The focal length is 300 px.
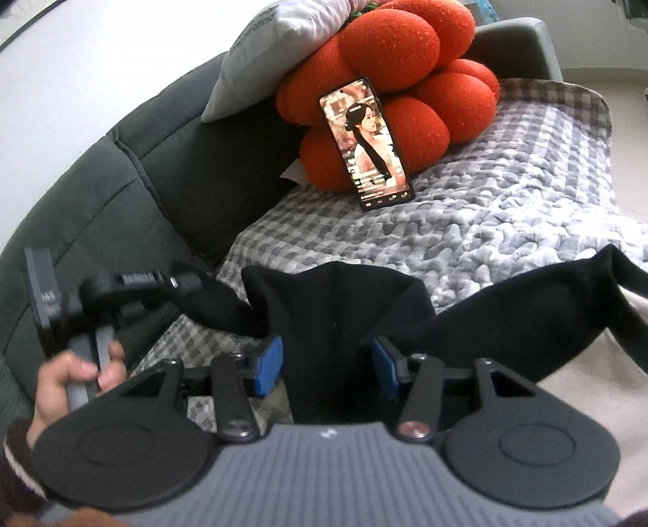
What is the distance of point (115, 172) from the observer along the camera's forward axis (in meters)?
0.494

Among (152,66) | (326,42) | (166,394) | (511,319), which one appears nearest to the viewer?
(166,394)

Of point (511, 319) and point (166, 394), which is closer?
point (166, 394)

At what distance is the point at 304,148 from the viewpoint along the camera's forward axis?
0.495 metres

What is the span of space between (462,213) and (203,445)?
0.876ft

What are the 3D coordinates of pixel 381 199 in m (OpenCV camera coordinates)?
(0.069, -0.087, 0.366)

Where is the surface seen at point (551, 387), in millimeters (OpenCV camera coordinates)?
(106, 56, 104)

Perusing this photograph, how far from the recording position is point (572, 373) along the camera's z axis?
0.100m

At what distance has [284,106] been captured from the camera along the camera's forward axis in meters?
0.445

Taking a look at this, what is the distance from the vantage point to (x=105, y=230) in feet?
1.527

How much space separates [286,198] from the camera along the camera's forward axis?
1.884ft

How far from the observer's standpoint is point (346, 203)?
0.421 meters

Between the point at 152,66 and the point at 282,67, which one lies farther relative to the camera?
the point at 152,66

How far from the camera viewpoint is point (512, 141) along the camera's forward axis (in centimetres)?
31.7

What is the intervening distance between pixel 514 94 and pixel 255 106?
0.527 meters

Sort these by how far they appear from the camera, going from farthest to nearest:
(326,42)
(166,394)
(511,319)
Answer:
(326,42) → (511,319) → (166,394)

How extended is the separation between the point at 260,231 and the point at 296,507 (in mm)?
470

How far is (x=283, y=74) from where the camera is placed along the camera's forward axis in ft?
1.282

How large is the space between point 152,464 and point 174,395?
0.027 meters

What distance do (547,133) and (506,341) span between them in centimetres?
35.6

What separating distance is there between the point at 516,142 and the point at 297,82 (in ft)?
1.022

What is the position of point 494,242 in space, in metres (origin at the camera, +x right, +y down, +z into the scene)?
(0.123, -0.020, 0.196)

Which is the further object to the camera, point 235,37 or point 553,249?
point 235,37
